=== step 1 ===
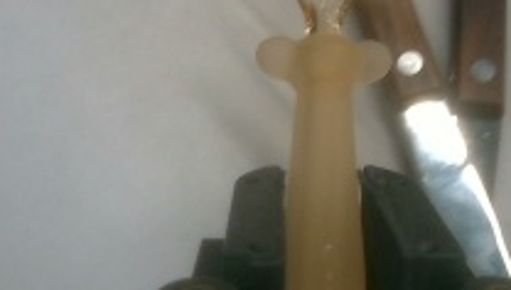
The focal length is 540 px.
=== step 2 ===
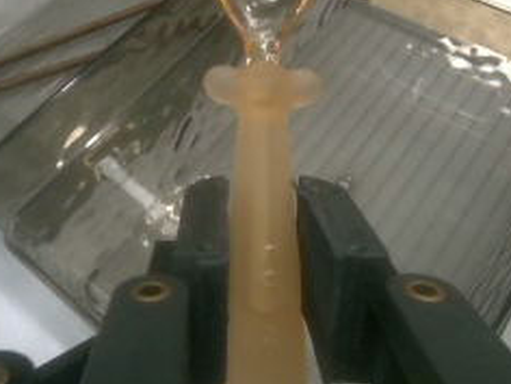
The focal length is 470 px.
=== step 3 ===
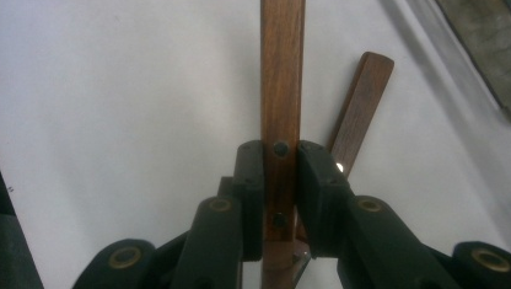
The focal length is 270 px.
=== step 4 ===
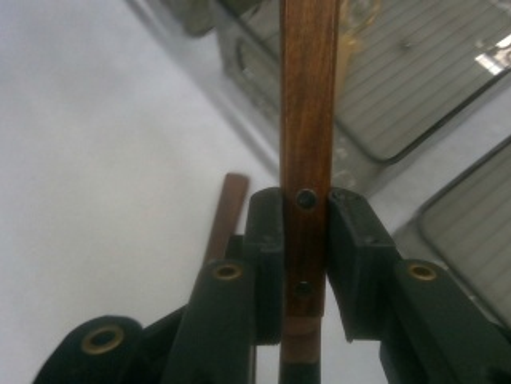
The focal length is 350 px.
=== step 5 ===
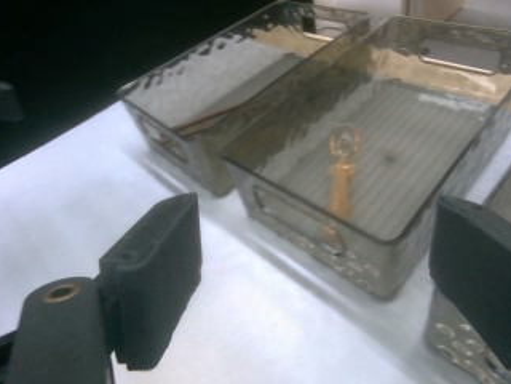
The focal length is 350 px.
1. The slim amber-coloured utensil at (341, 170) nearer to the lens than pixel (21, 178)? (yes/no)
yes
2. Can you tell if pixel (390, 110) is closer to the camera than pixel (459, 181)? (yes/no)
no
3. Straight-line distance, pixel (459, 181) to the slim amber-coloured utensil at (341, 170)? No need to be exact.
About 112mm apart.
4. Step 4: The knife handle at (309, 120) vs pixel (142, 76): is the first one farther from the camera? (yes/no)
no
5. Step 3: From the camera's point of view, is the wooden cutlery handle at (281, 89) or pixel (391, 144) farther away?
The more distant is pixel (391, 144).
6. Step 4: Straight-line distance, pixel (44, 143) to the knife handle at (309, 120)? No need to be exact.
I get 240mm.
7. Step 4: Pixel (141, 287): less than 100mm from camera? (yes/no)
no
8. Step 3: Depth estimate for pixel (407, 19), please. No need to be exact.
About 141mm.
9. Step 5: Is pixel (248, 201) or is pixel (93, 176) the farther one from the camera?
Pixel (93, 176) sits farther back.
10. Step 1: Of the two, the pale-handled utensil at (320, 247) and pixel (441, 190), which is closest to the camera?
The pale-handled utensil at (320, 247), I think.
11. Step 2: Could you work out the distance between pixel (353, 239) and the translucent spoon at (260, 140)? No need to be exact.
Looks like 26mm.
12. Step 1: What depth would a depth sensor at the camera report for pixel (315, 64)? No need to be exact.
Roughly 91mm from the viewpoint.
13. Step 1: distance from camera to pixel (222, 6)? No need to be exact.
Maybe 153mm.
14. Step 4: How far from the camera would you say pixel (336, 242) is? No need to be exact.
Looks like 81mm.
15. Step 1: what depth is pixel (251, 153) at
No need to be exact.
It's roughly 139mm from the lens.
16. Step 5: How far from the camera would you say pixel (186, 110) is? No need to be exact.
That's 453mm.
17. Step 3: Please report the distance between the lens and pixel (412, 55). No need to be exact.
It's roughly 139mm from the lens.
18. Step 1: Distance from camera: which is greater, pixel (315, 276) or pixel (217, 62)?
Looks like pixel (217, 62).
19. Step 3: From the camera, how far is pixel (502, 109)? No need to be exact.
I'd estimate 133mm.
